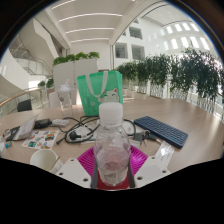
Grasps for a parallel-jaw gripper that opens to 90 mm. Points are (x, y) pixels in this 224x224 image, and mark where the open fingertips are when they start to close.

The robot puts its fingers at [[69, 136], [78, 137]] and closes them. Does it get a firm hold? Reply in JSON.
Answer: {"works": false, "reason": "finger_hits_object"}

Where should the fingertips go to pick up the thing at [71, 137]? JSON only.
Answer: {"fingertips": [[74, 142], [76, 131]]}

